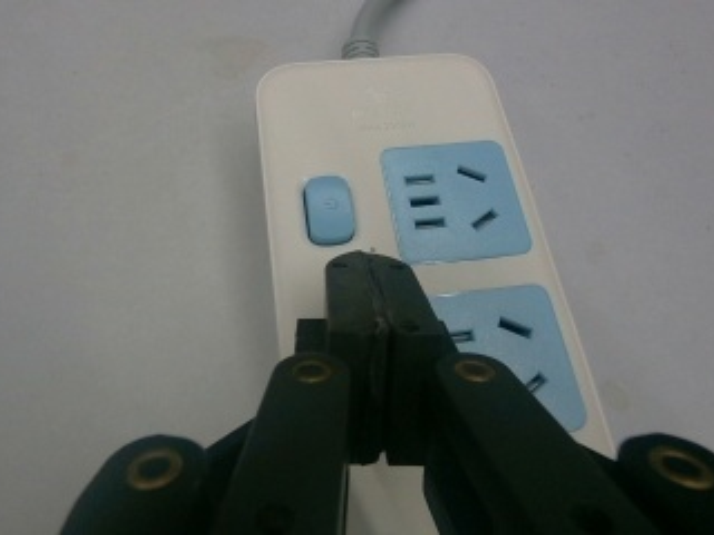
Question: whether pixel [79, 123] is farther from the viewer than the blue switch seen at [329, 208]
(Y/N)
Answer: Y

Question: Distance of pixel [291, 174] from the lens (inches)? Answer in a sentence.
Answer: Measured from the camera, pixel [291, 174] is 4.9 in away.

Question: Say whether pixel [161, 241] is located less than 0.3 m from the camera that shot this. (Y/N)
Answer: Y

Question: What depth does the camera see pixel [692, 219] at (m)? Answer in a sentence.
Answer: The z-distance from the camera to pixel [692, 219] is 0.167 m.

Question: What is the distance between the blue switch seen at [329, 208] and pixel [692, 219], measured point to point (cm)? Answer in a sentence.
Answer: The distance of the blue switch seen at [329, 208] from pixel [692, 219] is about 12.6 cm.

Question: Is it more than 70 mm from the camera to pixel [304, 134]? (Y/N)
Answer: Y

